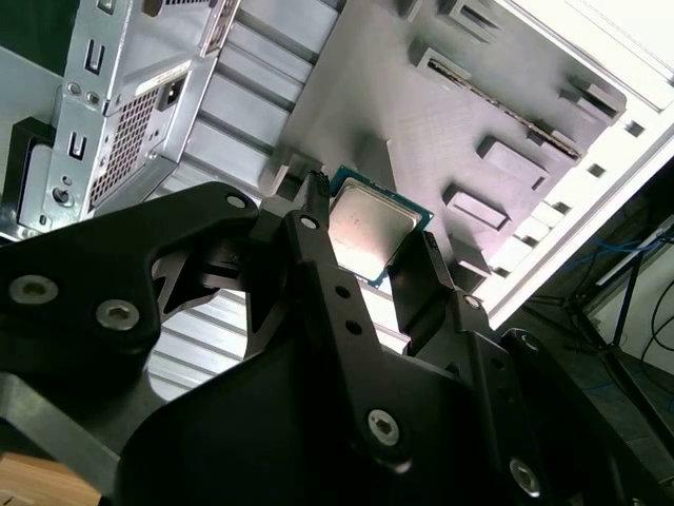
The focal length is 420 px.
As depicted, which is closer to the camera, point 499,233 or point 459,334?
point 459,334

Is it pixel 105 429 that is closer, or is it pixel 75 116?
pixel 105 429

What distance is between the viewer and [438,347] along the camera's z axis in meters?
0.112

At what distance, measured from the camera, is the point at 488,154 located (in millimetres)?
322

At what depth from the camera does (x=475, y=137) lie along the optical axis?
0.327m

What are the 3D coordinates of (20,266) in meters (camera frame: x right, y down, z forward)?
(-0.051, 0.003, 0.067)

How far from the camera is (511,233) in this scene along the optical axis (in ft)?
1.219

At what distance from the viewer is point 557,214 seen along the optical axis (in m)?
0.369

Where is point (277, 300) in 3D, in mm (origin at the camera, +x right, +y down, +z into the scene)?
(-15, 13, 104)

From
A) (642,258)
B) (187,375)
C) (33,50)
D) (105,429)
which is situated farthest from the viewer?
(642,258)

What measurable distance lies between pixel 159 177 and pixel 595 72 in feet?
1.089

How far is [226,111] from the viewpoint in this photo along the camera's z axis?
0.326 metres

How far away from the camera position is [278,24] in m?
0.293

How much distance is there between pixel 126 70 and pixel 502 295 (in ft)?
1.237

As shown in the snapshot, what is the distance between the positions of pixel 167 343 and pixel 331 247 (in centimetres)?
41.4

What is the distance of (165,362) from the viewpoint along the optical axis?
1.570 feet

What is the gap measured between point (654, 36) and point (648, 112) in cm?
5.6

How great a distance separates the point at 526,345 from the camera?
114mm

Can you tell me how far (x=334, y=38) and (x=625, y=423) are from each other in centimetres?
222.5

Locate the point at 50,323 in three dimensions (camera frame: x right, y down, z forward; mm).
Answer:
(-42, 11, 61)

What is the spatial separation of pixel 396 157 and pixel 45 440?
30.8 centimetres

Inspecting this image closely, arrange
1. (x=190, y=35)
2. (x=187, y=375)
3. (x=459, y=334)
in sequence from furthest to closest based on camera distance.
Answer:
(x=187, y=375) > (x=190, y=35) > (x=459, y=334)

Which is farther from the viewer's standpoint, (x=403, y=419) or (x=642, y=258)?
(x=642, y=258)
